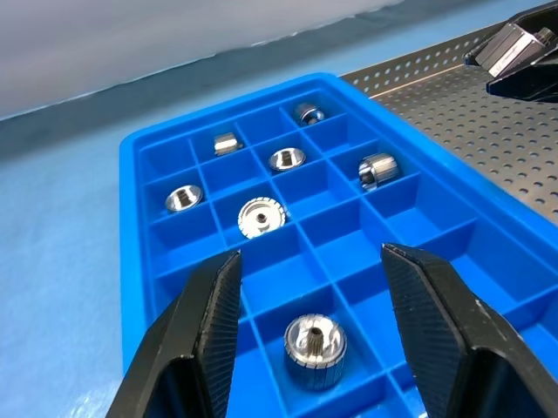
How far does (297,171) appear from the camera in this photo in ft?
0.941

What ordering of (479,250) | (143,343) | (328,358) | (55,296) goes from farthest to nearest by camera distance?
(55,296) → (479,250) → (328,358) → (143,343)

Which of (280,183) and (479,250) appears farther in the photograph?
(280,183)

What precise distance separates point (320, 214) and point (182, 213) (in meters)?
0.107

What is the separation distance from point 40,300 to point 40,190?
17.3 centimetres

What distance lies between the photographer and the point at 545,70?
0.518 ft

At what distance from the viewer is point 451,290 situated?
72mm

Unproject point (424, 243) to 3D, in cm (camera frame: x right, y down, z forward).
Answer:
(9.0, 1.9, 20.8)

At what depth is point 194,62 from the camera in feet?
1.934

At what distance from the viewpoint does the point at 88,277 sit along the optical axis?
0.933ft

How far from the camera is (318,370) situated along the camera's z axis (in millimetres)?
177

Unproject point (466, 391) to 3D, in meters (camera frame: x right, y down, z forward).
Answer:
(0.036, 0.035, 0.065)

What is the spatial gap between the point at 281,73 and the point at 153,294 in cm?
40.4

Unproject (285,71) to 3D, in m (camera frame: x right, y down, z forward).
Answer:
(0.011, -0.209, 0.506)

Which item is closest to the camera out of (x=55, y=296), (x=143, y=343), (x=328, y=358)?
(x=143, y=343)

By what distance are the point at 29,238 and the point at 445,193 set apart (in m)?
0.378

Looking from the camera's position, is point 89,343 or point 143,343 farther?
point 89,343

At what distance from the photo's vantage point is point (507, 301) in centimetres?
20.5

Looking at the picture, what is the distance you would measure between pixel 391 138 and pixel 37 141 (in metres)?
0.477

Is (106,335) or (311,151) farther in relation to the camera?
(311,151)

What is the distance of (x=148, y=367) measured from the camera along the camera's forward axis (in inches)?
2.39

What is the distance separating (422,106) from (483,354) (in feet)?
1.243

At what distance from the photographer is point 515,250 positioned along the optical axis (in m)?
0.194
